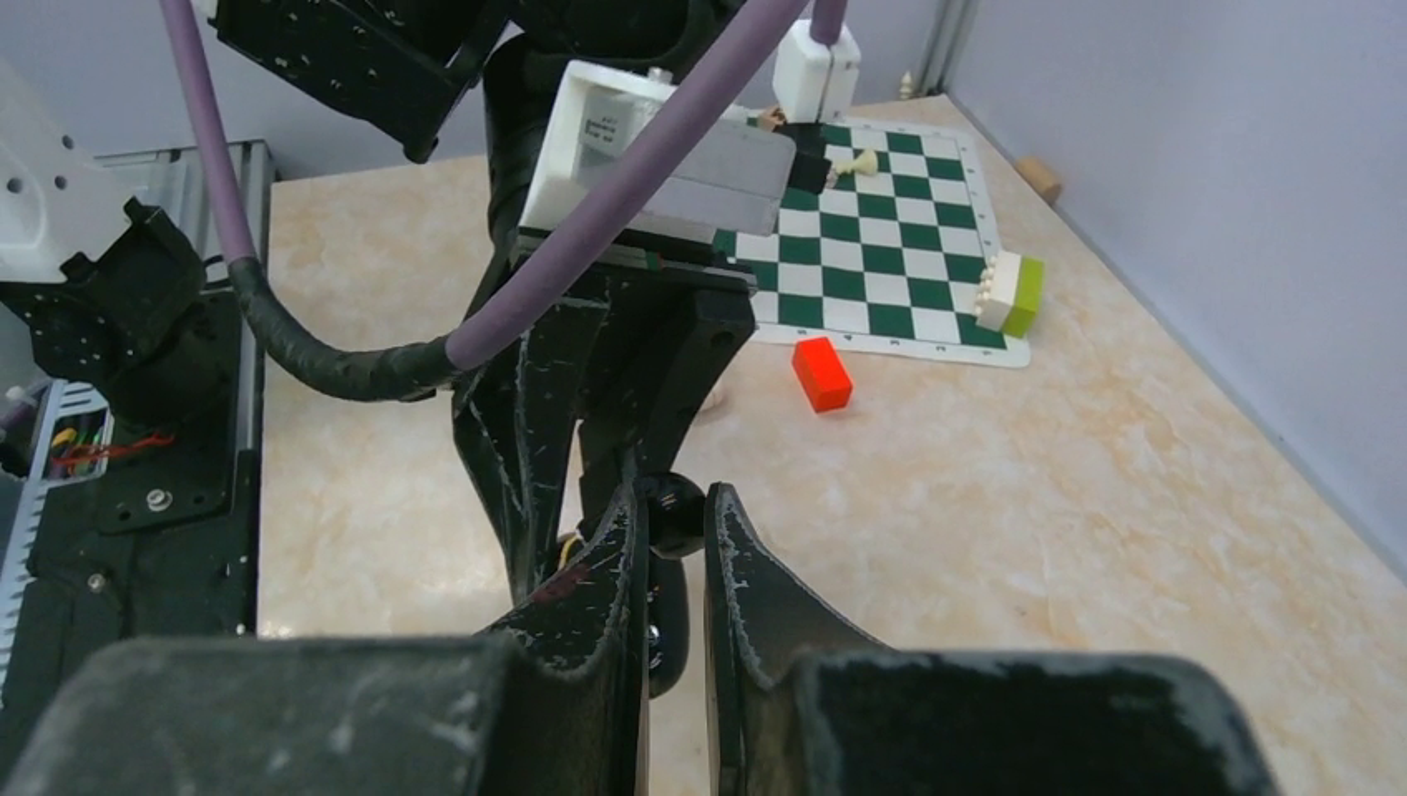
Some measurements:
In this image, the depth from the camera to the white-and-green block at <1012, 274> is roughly 582 mm.
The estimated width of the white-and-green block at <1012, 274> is 48 mm.
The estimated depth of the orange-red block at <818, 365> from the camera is 521 mm.
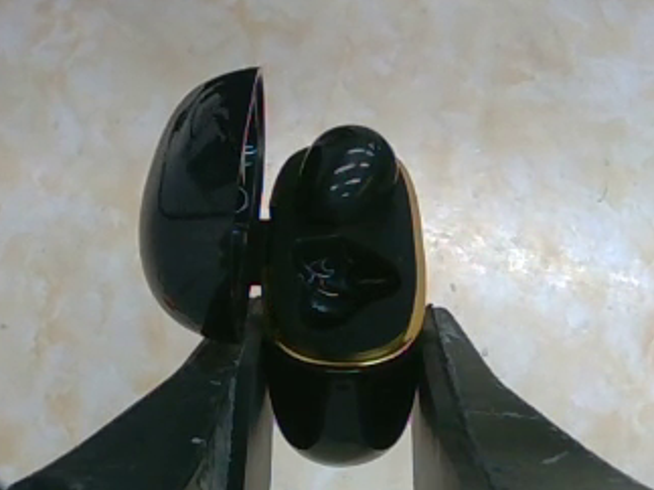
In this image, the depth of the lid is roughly 117 mm.
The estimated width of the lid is 16 mm.
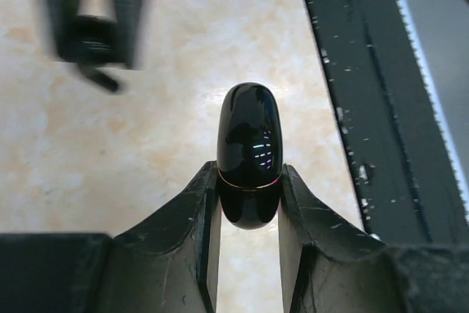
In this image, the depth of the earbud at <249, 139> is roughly 119 mm.
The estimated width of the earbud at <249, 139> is 22 mm.
